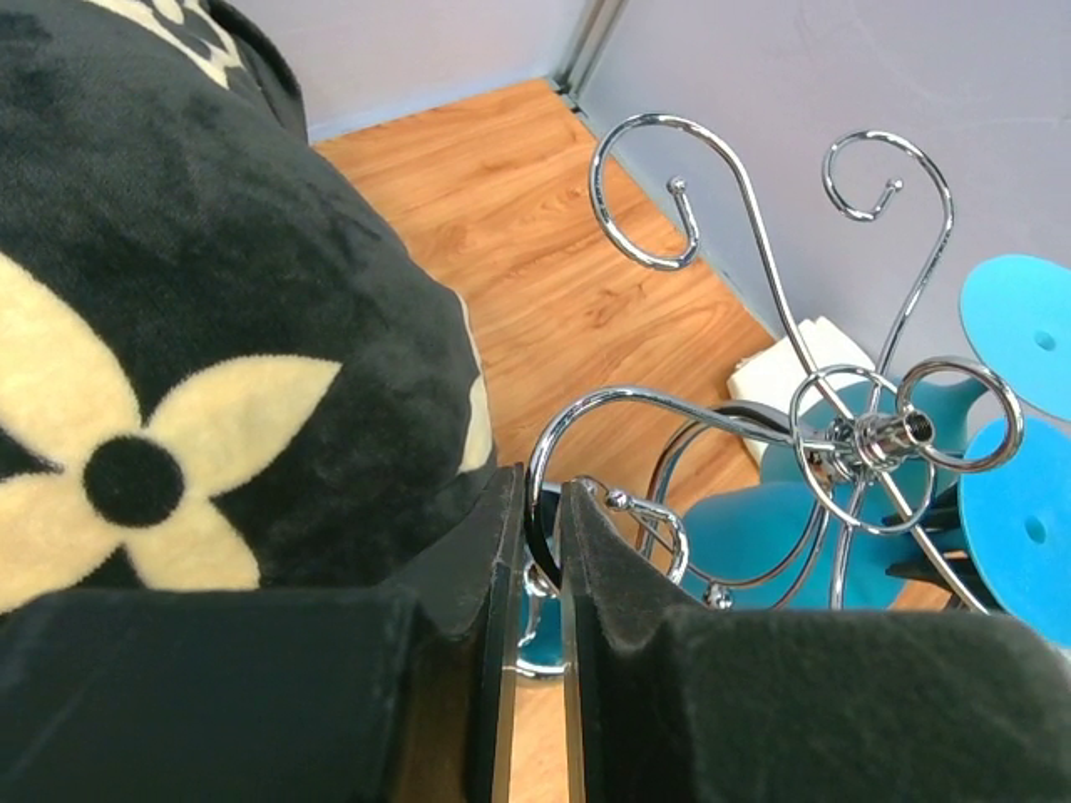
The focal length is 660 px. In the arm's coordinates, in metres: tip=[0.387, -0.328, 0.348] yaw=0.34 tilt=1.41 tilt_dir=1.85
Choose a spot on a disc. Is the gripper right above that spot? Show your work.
Disc: at (1016, 296)
Where the gripper would land: (542, 488)
Error right in the image ≈ 0.197 m
Error up in the image ≈ 0.114 m
Image right, in the arm's axes = (cos(yaw), sin(yaw)) = (cos(0.34), sin(0.34)) = (0.943, 0.333)
Image up, in the arm's axes = (-sin(yaw), cos(yaw)) = (-0.333, 0.943)
Move = error right × image right + error up × image up = 0.197 × (0.943, 0.333) + 0.114 × (-0.333, 0.943) = (0.148, 0.173) m
New position = tip + move = (0.387, -0.328) + (0.148, 0.173) = (0.535, -0.155) m
Distance to move = √(0.148² + 0.173²) = 0.228 m
Lined up (within 0.02 m)? 0.228 ≥ 0.02, so no
